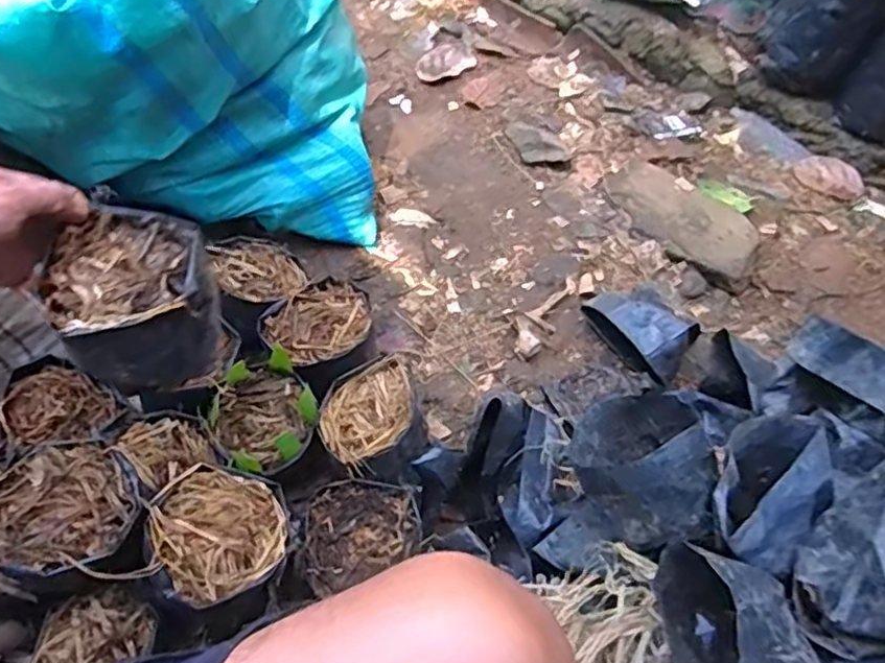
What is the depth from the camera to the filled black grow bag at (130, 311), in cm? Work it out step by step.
Edge pixels: (129, 207), (129, 396)
True span parallel to the image plane ≈ 14.0 cm
Span in pixels = 396 − 207 = 189 px
Focal length ≈ 670 px
Distance from the camera = focal length × true span / span in pixels = 670 × 14.0 / 189 = 49.6 cm
